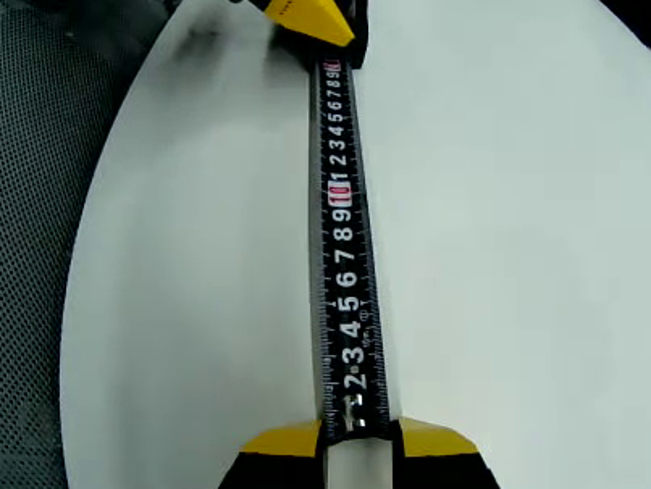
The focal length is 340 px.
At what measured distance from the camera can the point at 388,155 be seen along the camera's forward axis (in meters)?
0.172

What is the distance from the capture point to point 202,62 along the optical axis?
225 millimetres

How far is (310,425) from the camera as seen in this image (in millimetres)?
97

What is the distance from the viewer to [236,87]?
0.676 ft

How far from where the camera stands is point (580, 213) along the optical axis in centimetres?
15.1

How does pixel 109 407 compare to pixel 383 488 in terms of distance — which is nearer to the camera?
pixel 383 488

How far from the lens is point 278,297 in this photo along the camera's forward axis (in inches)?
5.80

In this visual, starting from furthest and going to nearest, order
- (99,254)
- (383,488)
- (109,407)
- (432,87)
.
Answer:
(432,87) > (99,254) > (109,407) > (383,488)

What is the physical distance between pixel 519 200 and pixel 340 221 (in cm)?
9.6

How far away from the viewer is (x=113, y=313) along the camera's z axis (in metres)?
0.151

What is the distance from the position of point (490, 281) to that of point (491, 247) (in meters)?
0.017

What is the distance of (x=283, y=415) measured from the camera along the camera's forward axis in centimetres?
12.7

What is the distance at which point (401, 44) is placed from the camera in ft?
0.702

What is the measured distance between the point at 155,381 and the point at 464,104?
22.7 centimetres

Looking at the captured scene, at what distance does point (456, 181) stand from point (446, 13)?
186 millimetres

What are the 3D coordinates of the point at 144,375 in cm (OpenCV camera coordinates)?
(-8.6, 6.0, 13.7)

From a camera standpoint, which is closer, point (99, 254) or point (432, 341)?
point (432, 341)

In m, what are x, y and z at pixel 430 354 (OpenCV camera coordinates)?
(0.043, 0.045, 0.132)

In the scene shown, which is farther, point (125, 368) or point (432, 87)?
point (432, 87)

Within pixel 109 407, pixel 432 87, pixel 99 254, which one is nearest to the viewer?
pixel 109 407

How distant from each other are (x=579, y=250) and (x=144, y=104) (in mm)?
295

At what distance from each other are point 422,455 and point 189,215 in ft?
0.496

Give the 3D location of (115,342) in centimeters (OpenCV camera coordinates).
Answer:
(-10.7, 4.8, 14.5)
